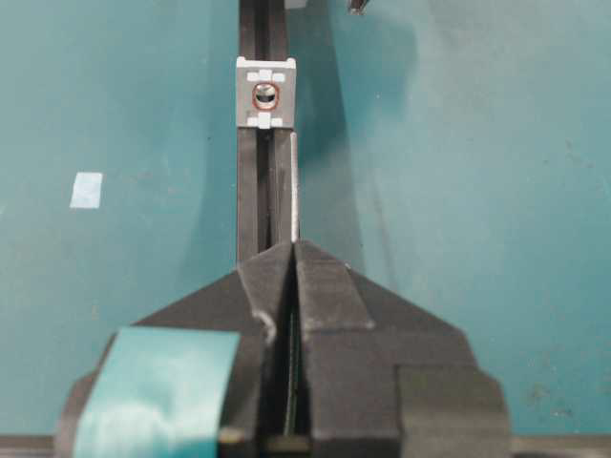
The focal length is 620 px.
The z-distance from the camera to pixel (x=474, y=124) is twenty-eight centimetres.
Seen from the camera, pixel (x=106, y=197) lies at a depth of twenty-four centimetres.
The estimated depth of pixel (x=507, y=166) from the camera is twenty-seven centimetres.
